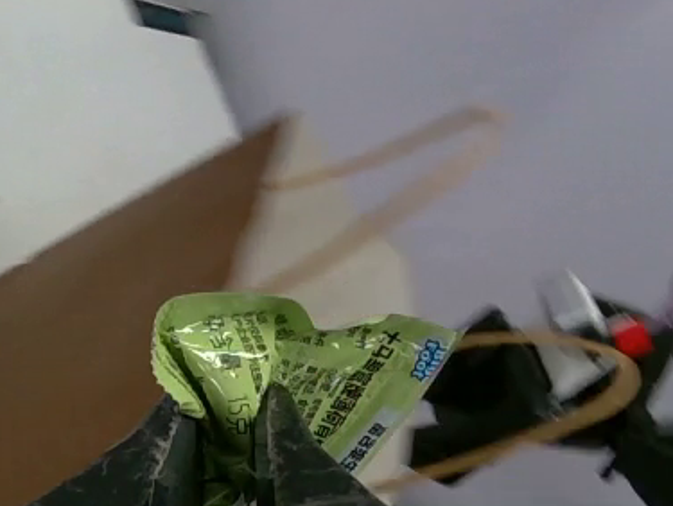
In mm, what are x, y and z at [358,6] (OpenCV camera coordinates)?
(22, -281, 843)

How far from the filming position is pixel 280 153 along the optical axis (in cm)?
32.4

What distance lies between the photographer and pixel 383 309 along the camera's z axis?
38.8 cm

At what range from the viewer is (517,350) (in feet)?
1.674

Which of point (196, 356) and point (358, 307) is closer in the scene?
point (196, 356)

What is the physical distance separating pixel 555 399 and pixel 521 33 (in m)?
0.442

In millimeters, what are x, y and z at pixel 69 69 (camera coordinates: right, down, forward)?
(-240, -165, 626)

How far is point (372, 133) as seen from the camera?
854 mm

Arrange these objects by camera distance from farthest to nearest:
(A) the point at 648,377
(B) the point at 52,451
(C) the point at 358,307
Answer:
(A) the point at 648,377
(C) the point at 358,307
(B) the point at 52,451

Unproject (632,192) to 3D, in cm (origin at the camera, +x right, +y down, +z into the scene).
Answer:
(30.2, -6.0, 76.8)

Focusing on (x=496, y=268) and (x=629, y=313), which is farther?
(x=496, y=268)

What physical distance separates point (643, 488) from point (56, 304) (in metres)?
0.423

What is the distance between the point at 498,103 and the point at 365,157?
0.159 meters

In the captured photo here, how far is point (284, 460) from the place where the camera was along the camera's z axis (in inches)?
3.78

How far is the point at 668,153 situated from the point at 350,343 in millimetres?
698

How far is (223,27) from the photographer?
0.906 meters

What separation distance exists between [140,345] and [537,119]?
635 millimetres

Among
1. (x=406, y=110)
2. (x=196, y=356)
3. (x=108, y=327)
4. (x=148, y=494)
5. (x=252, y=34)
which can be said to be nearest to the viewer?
(x=148, y=494)

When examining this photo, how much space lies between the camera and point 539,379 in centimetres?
49.3

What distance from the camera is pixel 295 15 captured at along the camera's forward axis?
2.856 feet

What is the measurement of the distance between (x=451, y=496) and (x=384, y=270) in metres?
0.575

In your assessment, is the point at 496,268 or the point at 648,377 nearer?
the point at 648,377

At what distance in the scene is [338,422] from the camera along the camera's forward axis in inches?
5.80
